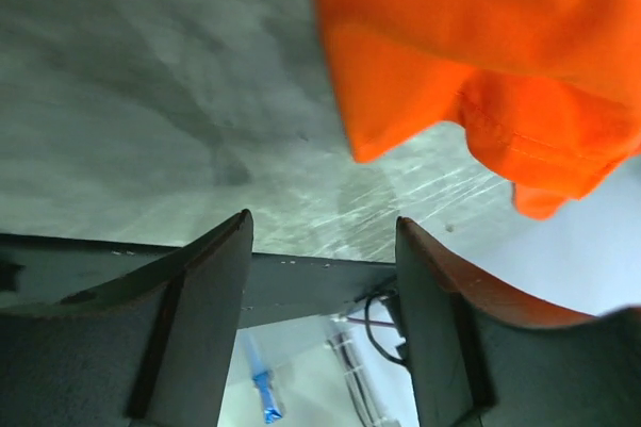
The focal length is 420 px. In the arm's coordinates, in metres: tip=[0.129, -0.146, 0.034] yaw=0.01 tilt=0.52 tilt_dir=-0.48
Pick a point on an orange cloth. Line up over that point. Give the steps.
Orange cloth: at (528, 30)
Spot straight below the gripper: (290, 158)
Offset right in the image ≈ 0.064 m
Offset up in the image ≈ 0.062 m
Image right, in the arm's axes = (cos(yaw), sin(yaw)) = (cos(0.01), sin(0.01)) = (1.000, 0.010)
Image up, in the arm's axes = (-sin(yaw), cos(yaw)) = (-0.010, 1.000)
Move = offset right × image right + offset up × image up = 0.064 × (1.000, 0.010) + 0.062 × (-0.010, 1.000) = (0.063, 0.063) m
New position = tip + move = (0.129, -0.146) + (0.063, 0.063) = (0.192, -0.083) m
Distance to move = √(0.063² + 0.063²) = 0.089 m
Lined up to begin with (within 0.02 m)? 0.089 ≥ 0.02, so no
